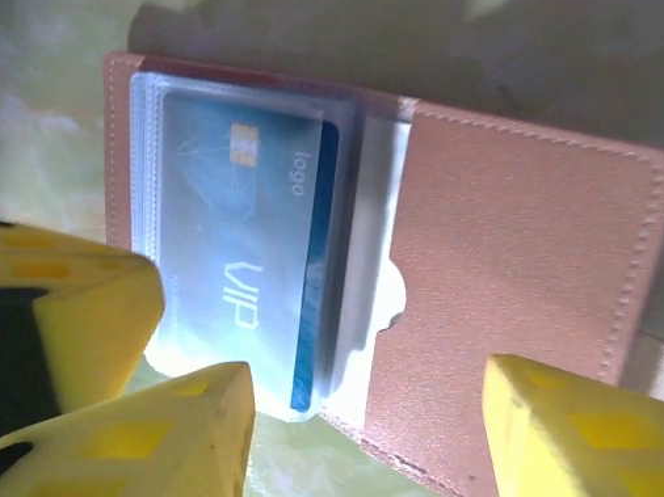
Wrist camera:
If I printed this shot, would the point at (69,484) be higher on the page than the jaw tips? no
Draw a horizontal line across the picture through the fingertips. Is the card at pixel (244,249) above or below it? above
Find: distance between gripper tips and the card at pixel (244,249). 0.064 metres
